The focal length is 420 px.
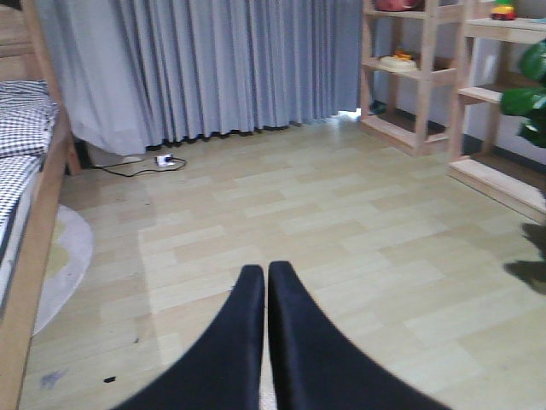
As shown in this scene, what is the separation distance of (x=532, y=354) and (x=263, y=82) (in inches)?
89.47

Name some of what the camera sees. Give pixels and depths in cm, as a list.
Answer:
- bed (26, 196): 134.8 cm

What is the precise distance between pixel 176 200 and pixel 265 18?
4.639ft

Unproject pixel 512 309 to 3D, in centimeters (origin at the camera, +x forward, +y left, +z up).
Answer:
(139.3, -80.7, -39.8)

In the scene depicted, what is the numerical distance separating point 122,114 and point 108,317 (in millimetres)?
1486

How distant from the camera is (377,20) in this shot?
9.539 ft

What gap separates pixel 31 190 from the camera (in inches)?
55.72

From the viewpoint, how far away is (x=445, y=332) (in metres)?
1.322

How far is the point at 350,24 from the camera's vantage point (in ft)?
9.969

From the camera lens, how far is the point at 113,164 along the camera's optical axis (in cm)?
269.5

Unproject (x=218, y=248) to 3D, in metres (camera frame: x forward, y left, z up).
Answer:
(1.788, 0.194, -0.260)

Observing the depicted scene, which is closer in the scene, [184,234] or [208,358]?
[208,358]

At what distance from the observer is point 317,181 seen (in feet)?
7.630

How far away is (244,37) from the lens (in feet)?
9.158

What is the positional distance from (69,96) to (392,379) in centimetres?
272.9

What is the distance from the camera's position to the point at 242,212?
2065 mm

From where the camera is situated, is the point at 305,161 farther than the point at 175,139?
No

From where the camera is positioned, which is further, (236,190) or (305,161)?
(305,161)
